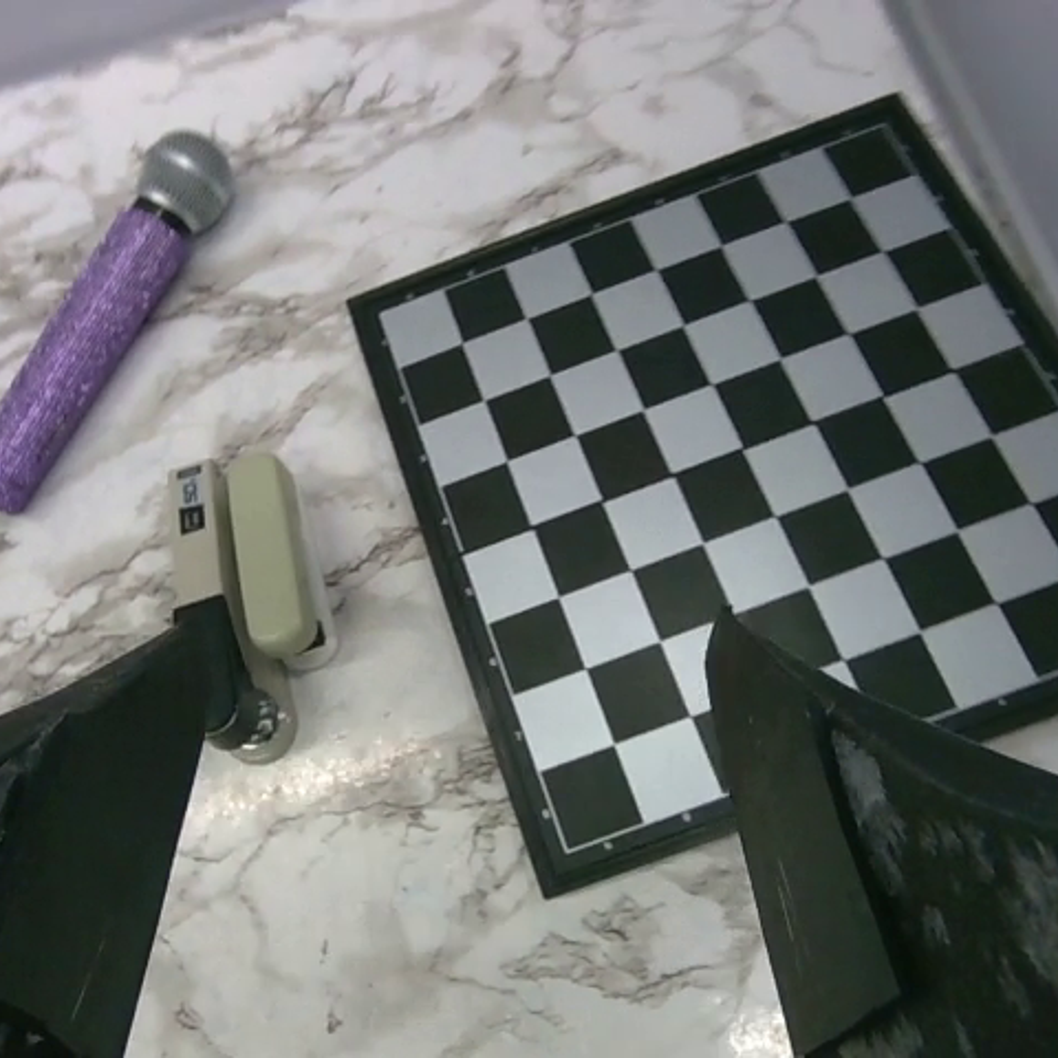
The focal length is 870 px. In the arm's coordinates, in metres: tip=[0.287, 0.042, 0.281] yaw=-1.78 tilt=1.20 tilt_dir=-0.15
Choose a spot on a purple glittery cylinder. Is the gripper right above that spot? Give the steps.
Purple glittery cylinder: pixel (82, 342)
Spot straight below the gripper: (566, 755)
Error right in the image ≈ -0.253 m
Error up in the image ≈ 0.222 m
Image right, in the arm's axes = (cos(yaw), sin(yaw)) = (cos(-1.78), sin(-1.78)) = (-0.208, -0.978)
Image up, in the arm's axes = (-sin(yaw), cos(yaw)) = (0.978, -0.208)
Move = error right · image right + error up · image up = -0.253 · (-0.208, -0.978) + 0.222 · (0.978, -0.208) = (0.270, 0.201) m
New position = tip + move = (0.287, 0.042) + (0.270, 0.201) = (0.557, 0.243) m
Length of the move = √(0.270² + 0.201²) = 0.337 m
Lined up (within 0.02 m)? 0.337 ≥ 0.02, so no
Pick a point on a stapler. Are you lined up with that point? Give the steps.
Stapler: pixel (250, 585)
Spot straight below the gripper: (566, 755)
Error right in the image ≈ -0.139 m
Error up in the image ≈ 0.078 m
Image right, in the arm's axes = (cos(yaw), sin(yaw)) = (cos(-1.78), sin(-1.78)) = (-0.208, -0.978)
Image up, in the arm's axes = (-sin(yaw), cos(yaw)) = (0.978, -0.208)
Move = error right · image right + error up · image up = -0.139 · (-0.208, -0.978) + 0.078 · (0.978, -0.208) = (0.105, 0.120) m
New position = tip + move = (0.287, 0.042) + (0.105, 0.120) = (0.392, 0.162) m
Length of the move = √(0.105² + 0.120²) = 0.159 m
Lined up (within 0.02 m)? 0.159 ≥ 0.02, so no
